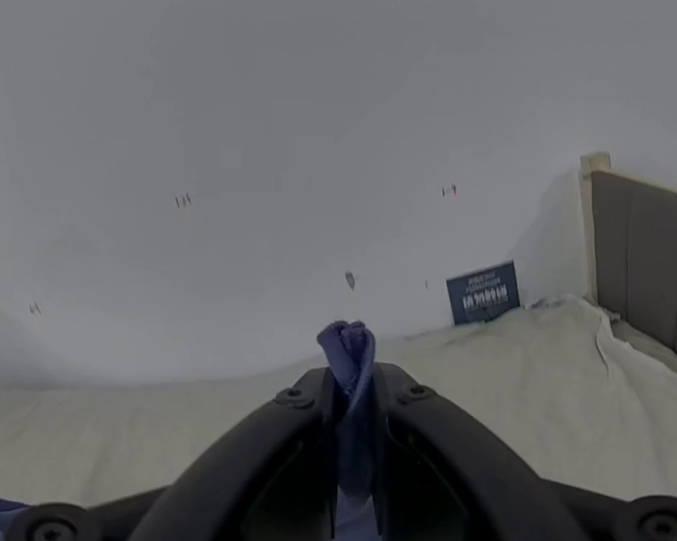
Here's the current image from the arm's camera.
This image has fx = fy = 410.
Q1. I need to know: is pixel (559, 323) nearer the camera than pixel (648, 239) is?
A1. nope

Q2. Pixel (615, 329) nearer to the lens than pixel (43, 200)?
A2. yep

Q3. Depth ordering question: pixel (419, 58) in front of pixel (89, 325) relative to the camera?
A3. yep

Q4. How far into the scene is pixel (595, 372), counting from the camera? Reply in plain English.
A4. 61.9 cm, roughly.

Q5. I'd like to know the distance between pixel (595, 372) and pixel (43, 200). Reply in plain English.
A5. Estimated: 133.7 cm.

